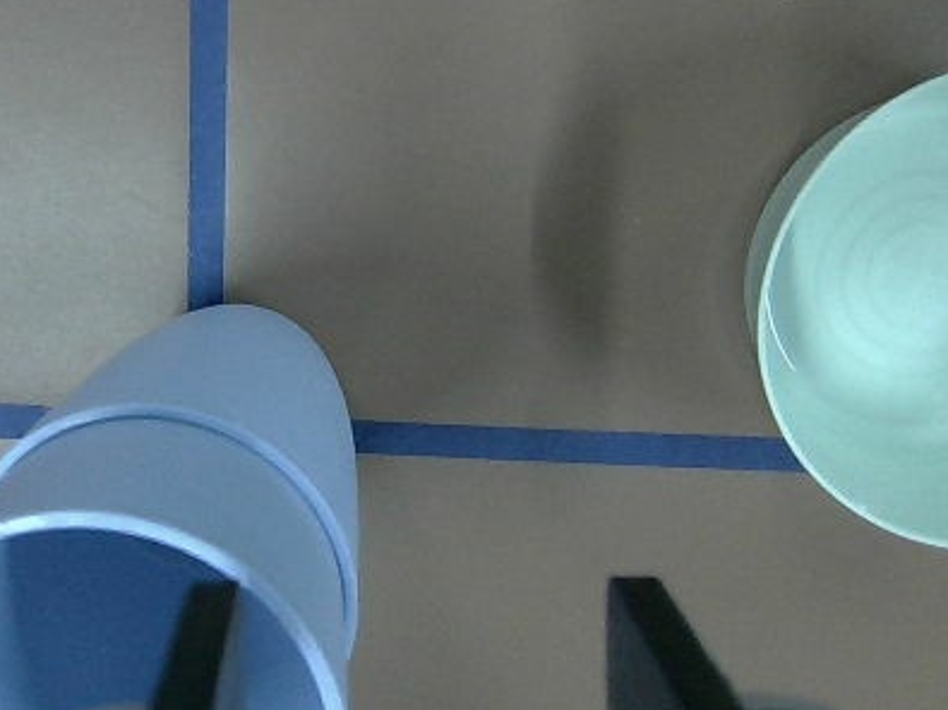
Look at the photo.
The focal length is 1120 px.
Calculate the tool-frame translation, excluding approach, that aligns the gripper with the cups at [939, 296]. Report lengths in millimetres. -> 151 to the right, then 28 up
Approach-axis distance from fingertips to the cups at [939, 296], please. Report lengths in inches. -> 5.9
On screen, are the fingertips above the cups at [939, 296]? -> no
